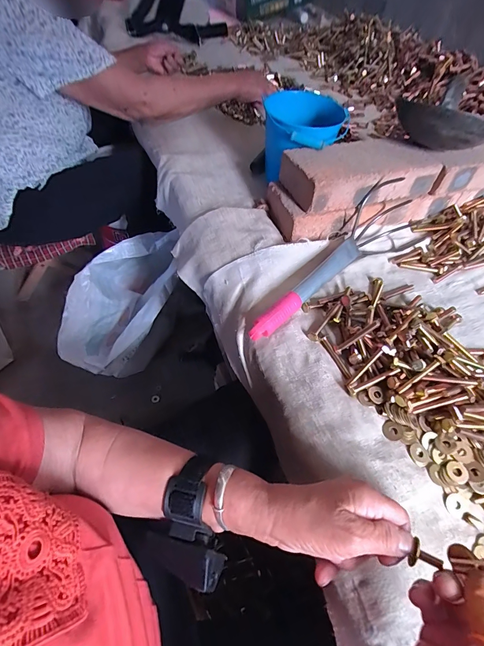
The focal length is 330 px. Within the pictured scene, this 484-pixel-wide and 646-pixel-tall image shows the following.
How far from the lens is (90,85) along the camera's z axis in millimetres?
582

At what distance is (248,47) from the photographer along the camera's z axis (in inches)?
41.01

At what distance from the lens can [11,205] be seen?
2.351 feet

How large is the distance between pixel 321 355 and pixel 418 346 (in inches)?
4.59

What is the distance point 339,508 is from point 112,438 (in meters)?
0.21

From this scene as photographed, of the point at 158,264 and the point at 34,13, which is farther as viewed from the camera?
the point at 158,264

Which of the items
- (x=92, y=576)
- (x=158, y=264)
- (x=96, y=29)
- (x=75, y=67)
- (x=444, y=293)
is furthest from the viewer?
(x=96, y=29)

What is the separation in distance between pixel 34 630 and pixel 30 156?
784 millimetres

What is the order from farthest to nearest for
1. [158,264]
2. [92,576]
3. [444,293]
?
[158,264] > [444,293] > [92,576]

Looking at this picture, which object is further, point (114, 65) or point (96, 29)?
point (96, 29)

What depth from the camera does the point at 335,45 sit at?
3.449ft

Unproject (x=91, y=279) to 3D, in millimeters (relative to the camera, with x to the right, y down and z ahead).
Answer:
(-365, -106, 792)

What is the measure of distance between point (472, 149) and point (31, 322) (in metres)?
1.20

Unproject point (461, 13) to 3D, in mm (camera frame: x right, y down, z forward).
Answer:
(577, -816, 859)

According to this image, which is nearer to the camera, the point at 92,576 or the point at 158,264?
the point at 92,576

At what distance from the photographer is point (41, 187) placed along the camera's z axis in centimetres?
72.0

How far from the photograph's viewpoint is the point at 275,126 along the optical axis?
21.31 inches

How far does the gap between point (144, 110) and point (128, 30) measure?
631 mm

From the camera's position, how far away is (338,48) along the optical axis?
1.04 meters

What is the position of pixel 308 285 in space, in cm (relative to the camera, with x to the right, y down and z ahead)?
(9.2, -5.1, 45.0)

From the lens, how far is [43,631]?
0.18 meters

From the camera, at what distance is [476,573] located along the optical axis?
0.746 feet

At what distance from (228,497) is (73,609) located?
0.12 metres
